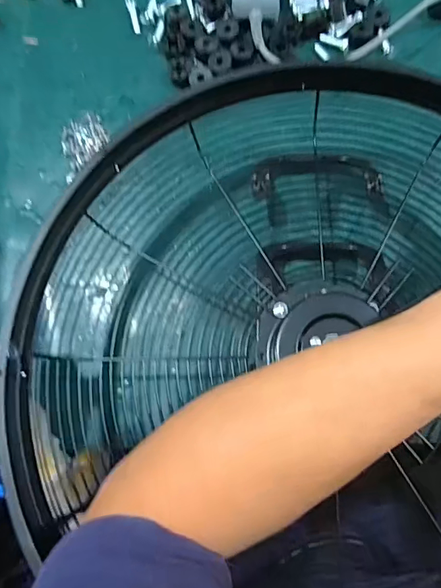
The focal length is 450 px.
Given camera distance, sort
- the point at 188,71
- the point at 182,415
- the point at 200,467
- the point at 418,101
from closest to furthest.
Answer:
1. the point at 200,467
2. the point at 182,415
3. the point at 418,101
4. the point at 188,71

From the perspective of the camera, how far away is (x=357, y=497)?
0.420 m

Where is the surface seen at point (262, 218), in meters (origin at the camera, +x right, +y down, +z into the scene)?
(0.042, -0.074, 0.438)

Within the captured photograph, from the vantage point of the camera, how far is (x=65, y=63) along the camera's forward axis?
0.481m

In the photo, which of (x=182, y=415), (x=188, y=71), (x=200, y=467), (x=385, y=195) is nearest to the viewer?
(x=200, y=467)

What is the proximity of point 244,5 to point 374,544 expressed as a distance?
0.537 metres

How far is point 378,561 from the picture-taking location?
0.395 m

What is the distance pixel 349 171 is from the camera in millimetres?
435

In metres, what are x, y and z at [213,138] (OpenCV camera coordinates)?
(-0.005, -0.136, 0.388)

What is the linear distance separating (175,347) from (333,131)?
9.61 inches

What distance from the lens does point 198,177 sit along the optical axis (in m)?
0.401

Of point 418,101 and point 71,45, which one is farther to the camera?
point 71,45

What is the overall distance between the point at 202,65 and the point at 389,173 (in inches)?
8.73

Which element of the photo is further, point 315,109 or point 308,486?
point 315,109

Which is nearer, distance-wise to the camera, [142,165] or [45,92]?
[142,165]

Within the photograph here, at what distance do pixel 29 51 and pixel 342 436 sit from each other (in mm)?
491

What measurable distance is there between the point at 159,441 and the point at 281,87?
0.290m

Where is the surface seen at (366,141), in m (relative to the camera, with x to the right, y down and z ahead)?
(0.132, -0.138, 0.392)

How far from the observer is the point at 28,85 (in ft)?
1.565

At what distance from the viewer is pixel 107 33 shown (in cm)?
48.6

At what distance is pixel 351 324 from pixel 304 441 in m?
0.112

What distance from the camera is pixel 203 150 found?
15.38 inches

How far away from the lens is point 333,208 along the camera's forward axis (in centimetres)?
43.3
